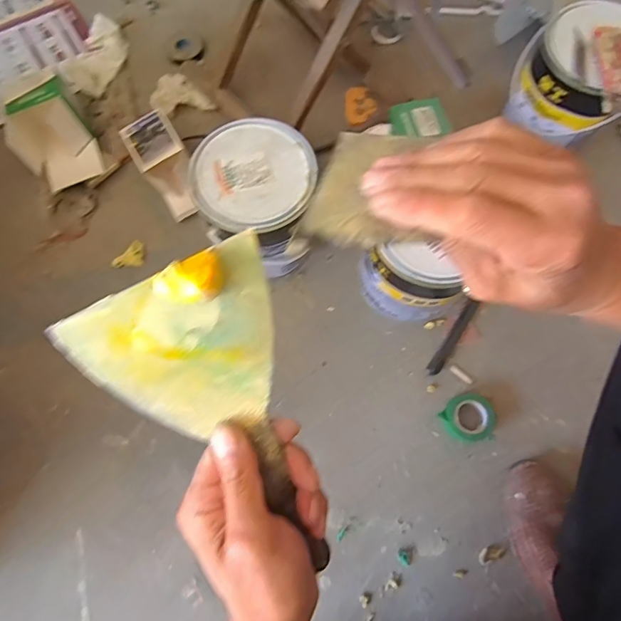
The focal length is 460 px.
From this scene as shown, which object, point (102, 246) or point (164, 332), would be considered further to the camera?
point (102, 246)

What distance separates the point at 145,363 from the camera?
10.23 inches

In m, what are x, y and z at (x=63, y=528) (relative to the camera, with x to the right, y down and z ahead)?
(-0.318, 0.280, 0.587)

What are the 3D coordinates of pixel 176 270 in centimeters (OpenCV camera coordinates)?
(-7.3, -2.2, 24.7)

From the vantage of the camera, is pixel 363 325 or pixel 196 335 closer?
pixel 196 335

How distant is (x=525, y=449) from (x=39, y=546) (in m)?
0.647

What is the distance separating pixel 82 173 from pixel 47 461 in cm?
41.9

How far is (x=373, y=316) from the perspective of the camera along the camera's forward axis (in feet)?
2.208

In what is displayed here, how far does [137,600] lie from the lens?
0.567 m

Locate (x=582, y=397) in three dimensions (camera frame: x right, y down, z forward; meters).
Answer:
(0.377, 0.121, 0.631)

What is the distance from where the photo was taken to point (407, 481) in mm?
610

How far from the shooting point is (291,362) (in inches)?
25.56

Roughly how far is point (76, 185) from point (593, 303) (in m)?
0.715

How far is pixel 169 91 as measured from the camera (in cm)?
77.3

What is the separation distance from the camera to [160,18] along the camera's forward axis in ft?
2.726

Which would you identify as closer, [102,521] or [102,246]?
[102,521]

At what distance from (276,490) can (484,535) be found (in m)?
0.426

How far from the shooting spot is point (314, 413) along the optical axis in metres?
0.630

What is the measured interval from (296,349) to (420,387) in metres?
0.183

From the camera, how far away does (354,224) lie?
0.236 m

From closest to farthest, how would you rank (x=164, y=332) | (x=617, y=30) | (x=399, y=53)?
1. (x=164, y=332)
2. (x=617, y=30)
3. (x=399, y=53)

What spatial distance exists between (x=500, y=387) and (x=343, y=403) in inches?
8.81

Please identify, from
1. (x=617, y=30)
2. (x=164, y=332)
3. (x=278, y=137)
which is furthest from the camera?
(x=617, y=30)
